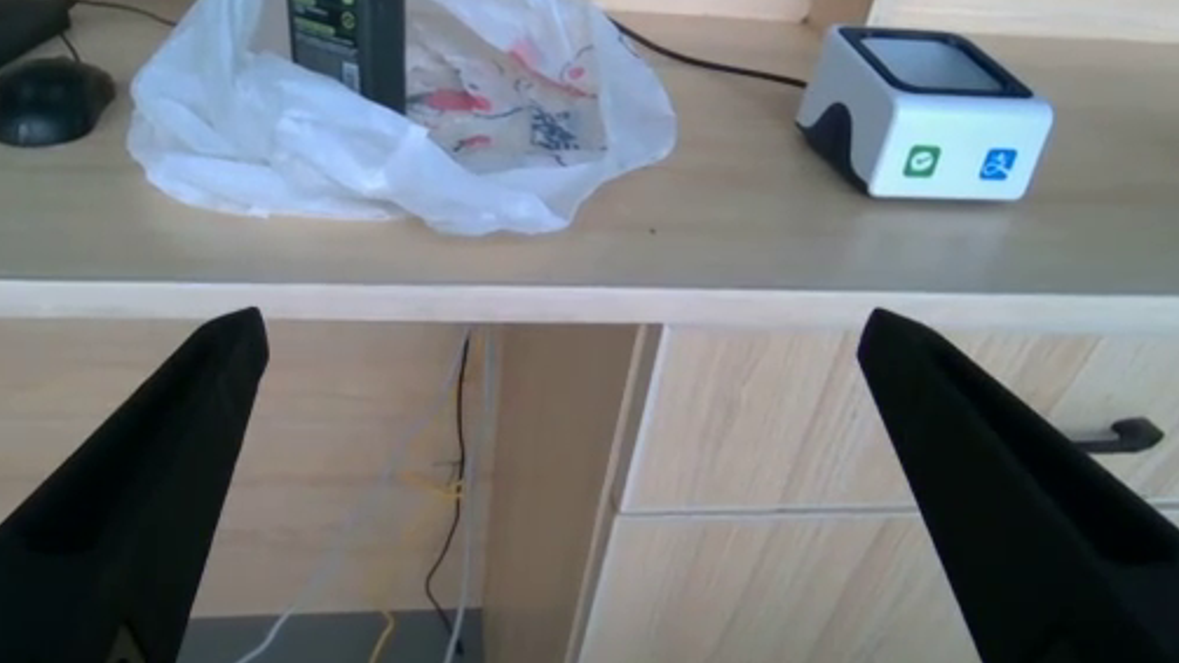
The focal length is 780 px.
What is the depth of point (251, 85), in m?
0.331
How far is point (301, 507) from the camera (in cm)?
108.3
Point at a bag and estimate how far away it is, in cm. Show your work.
Position in the image: (542, 113)
Opposite edges: (134, 80), (657, 80)
Span in the image = 657 - 134 = 523 px
Physical span ~ 30.0 cm
Distance = focal length * physical span / span in the image = 780 * 30.0 / 523 = 44.7 cm
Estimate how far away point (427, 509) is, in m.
1.095
